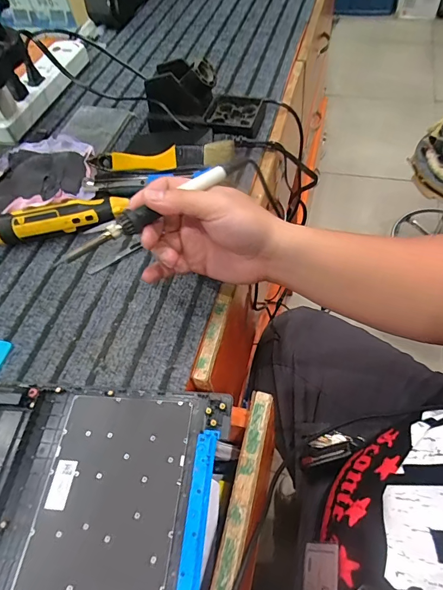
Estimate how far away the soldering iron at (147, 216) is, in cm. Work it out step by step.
Edges: (57, 265), (221, 166)
Physical span parallel to the image plane ~ 16.9 cm
Apparent span = sqrt((221 - 57)**2 + (265 - 166)**2) = 192 px
Focal length ~ 380 px
Depth = focal length * physical span / apparent span = 380 * 16.9 / 192 = 33.4 cm
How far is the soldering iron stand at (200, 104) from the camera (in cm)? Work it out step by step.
Edges: (145, 94), (263, 101)
Physical span parallel to the image plane ~ 16.8 cm
Apparent span = sqrt((263 - 145)**2 + (101 - 94)**2) = 118 px
Depth = focal length * physical span / apparent span = 380 * 16.8 / 118 = 54.1 cm
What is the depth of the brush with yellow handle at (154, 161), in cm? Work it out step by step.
Edges: (94, 164), (235, 150)
Physical span parallel to the image plane ~ 18.3 cm
Apparent span = sqrt((235 - 94)**2 + (164 - 150)**2) = 142 px
Depth = focal length * physical span / apparent span = 380 * 18.3 / 142 = 49.0 cm
